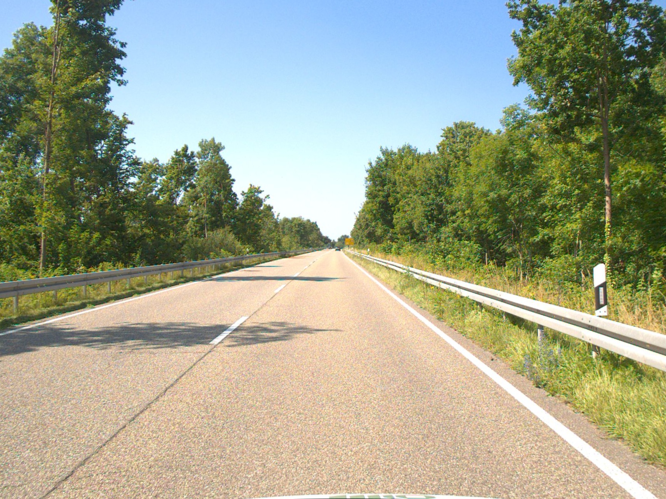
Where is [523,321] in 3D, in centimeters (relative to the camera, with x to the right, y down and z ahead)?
(316, 114, 1112)

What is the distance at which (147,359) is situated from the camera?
365 inches

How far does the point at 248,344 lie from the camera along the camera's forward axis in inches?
411

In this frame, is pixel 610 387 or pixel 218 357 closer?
pixel 610 387

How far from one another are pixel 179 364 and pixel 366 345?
300cm

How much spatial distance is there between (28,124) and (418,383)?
38.4 metres

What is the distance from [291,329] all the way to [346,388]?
499 centimetres

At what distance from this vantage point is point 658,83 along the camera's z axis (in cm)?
2044

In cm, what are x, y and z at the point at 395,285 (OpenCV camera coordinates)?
(227, 127, 2455)

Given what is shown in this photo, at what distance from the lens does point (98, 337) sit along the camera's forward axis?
37.2ft

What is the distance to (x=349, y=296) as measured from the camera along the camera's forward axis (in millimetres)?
20482

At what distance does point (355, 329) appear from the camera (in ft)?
40.6

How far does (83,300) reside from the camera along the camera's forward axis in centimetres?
1747

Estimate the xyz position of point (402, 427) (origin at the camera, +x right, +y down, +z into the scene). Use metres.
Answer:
(0.59, 1.44, 5.72)

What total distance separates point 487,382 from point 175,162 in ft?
198

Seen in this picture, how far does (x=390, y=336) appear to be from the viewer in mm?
11439

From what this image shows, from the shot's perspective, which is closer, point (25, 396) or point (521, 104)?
point (25, 396)

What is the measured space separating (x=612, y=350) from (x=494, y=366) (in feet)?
5.47

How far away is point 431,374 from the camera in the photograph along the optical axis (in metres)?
8.01

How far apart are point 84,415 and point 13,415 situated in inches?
26.0

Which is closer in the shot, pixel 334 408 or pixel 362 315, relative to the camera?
pixel 334 408

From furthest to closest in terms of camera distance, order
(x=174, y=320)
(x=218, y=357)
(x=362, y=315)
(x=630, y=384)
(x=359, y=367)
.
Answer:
(x=362, y=315) > (x=174, y=320) > (x=218, y=357) > (x=359, y=367) > (x=630, y=384)

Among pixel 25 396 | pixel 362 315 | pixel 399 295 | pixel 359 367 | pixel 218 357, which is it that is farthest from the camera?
pixel 399 295
